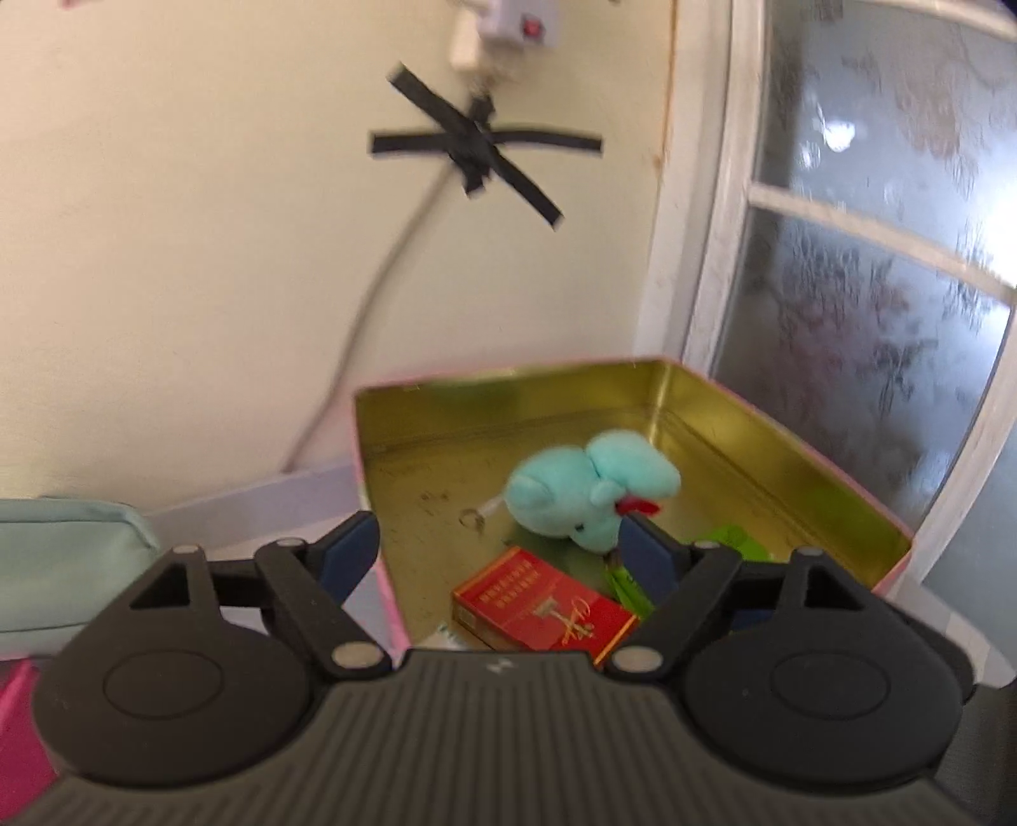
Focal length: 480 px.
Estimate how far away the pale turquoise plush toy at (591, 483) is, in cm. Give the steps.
Real size ≈ 8.8 cm
Edges: (535, 532), (645, 439)
Size in pixels = sqrt((645 - 535)^2 + (532 - 439)^2) = 144 px
Depth = focal length * real size / size in pixels = 480 * 8.8 / 144 = 29.3 cm
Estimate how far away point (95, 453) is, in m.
0.256
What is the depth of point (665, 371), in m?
0.428
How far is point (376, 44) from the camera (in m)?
0.248
